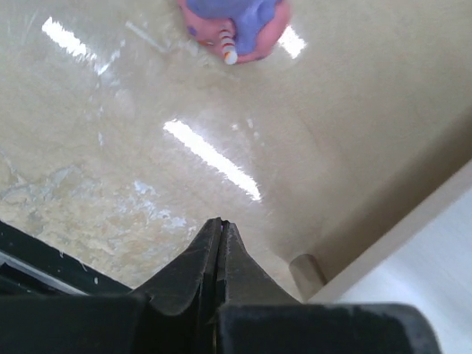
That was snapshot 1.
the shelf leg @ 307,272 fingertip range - 15.2 cm
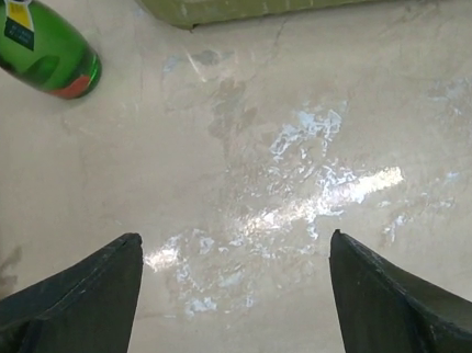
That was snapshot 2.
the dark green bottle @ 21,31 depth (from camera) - 32.7 cm
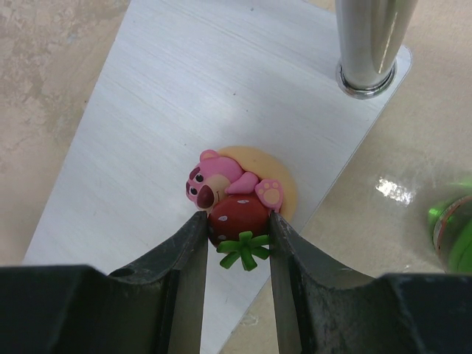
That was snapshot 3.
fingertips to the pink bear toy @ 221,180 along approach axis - 1.4 cm
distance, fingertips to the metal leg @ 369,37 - 9.7 cm
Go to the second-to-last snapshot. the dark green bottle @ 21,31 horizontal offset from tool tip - 16.5 cm left
